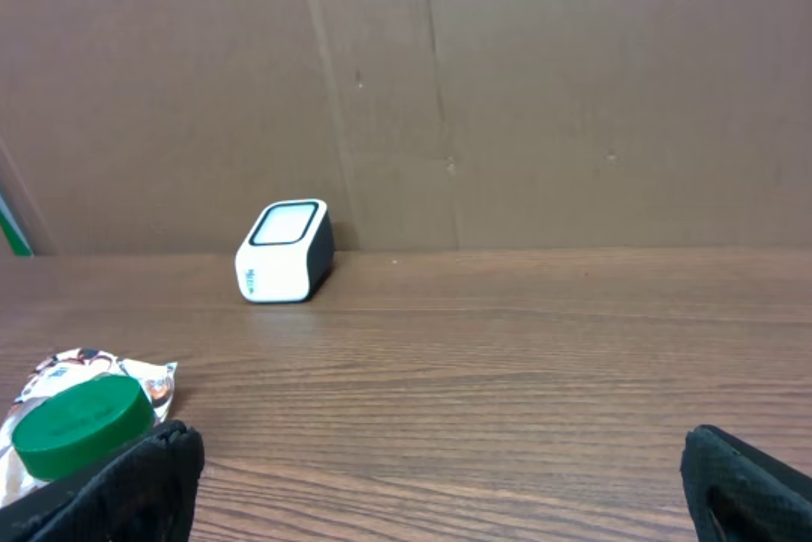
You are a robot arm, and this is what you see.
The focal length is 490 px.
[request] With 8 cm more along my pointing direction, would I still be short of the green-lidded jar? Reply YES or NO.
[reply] YES
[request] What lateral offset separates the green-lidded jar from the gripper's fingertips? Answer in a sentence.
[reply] The left/right gap between the gripper fingers and the green-lidded jar measures 20.8 cm to the left.
